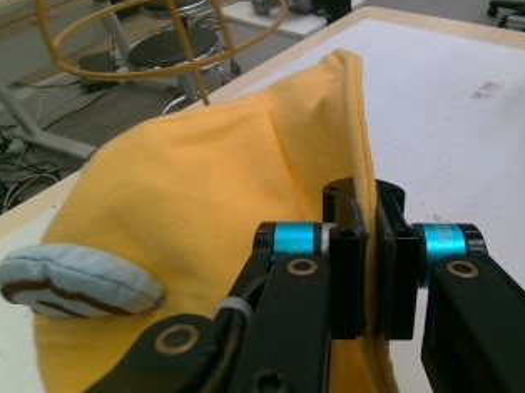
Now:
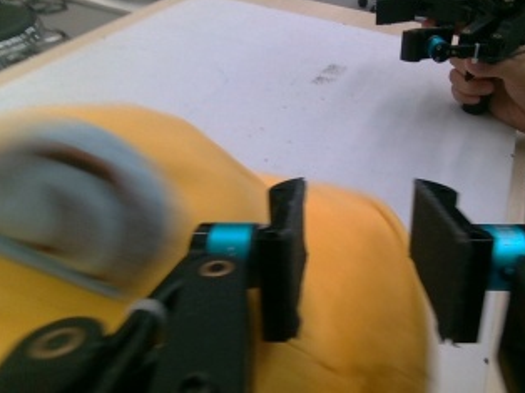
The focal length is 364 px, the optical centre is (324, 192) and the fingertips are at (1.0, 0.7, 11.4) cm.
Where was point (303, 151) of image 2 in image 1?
[469, 155]
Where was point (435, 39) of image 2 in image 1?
out of view
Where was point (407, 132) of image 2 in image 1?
out of view
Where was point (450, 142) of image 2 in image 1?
out of view
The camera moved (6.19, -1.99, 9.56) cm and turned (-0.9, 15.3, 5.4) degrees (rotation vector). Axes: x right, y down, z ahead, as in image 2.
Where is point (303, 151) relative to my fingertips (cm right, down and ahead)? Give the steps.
Same point in image 1: (469, 155)
Lens distortion: small
With the camera's turn undone = (469, 155) rotated by (0.9, -15.3, -5.4) degrees = (361, 144)
Shift in x = 361 − 303 = 58 px
Pixels from centre = 361 − 324 = 37 px
Depth = (focal length × move right − pixels from centre × move ahead) ÷ shift = (364 × 6.19 − 37 × 9.56) ÷ 58 = (2253.16 − 353.72) ÷ 58 = 1899.44 ÷ 58 = 32.7 cm
Right of the camera = (x − centre x) × depth ÷ focal length = (303 − 324) × 32.7 ÷ 364 = -1.9 cm
Down from the camera = (y − centre y) × depth ÷ focal length = (151 − 192) × 32.7 ÷ 364 = -3.7 cm
From the fingertips = (right, down, depth) − fingertips = (-1.9, -3.7, 32.7) − (1.0, 0.7, 11.4) = (-2.9, -4.4, 21.3) cm
Between the fingers? no
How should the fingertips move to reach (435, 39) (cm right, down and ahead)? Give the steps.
Same point in image 1: out of view, so can't triangulate
Depth by eye ≈ 27.5 cm
Right of the camera = (x − centre x) × depth ÷ focal length = (435 − 324) × 27.5 ÷ 364 = 8.4 cm
Down from the camera = (y − centre y) × depth ÷ focal length = (39 − 192) × 27.5 ÷ 364 = -11.6 cm
From the fingertips = (right, down, depth) − fingertips = (8.4, -11.6, 27.5) − (1.0, 0.7, 11.4) = (7.4, -12.3, 16.1) cm
Between the fingers? no
